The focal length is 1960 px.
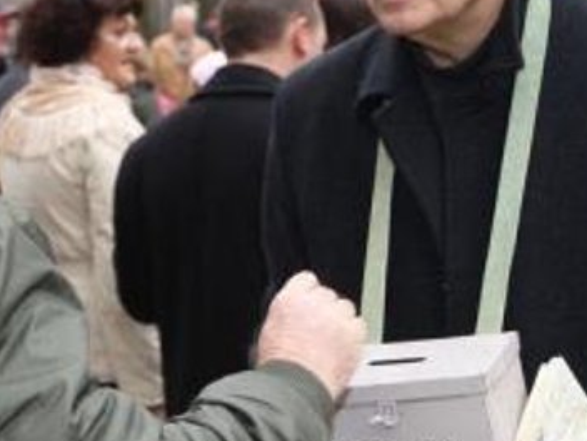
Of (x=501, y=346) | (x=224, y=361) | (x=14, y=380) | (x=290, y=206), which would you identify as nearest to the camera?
(x=14, y=380)

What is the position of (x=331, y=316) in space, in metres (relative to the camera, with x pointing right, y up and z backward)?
(0.05, -0.13, -2.60)

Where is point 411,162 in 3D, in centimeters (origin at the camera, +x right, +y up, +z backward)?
(17, 9, -292)

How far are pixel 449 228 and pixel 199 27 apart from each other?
15251 millimetres

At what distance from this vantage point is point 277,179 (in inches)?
124

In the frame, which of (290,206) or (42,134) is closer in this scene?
(290,206)

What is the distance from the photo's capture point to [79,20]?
19.9 ft

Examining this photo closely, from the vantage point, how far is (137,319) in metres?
5.69

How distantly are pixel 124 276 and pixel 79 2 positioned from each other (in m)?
1.02

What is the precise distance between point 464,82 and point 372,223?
0.25m

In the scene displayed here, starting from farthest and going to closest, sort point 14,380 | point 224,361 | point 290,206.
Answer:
point 224,361 > point 290,206 > point 14,380

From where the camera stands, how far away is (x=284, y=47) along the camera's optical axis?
5.44 m

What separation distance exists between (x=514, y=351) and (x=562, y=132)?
0.36 meters

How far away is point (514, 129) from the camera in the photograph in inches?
112

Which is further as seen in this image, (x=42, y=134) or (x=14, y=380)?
(x=42, y=134)

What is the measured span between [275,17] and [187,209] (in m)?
0.59

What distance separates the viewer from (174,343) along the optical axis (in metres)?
5.42

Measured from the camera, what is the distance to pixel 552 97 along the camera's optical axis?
2866mm

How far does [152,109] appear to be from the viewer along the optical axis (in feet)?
40.6

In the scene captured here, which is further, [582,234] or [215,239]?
[215,239]

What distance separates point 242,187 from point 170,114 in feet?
1.31

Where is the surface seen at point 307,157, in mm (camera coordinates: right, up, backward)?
(22, 98, -3074)

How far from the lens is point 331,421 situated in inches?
98.2
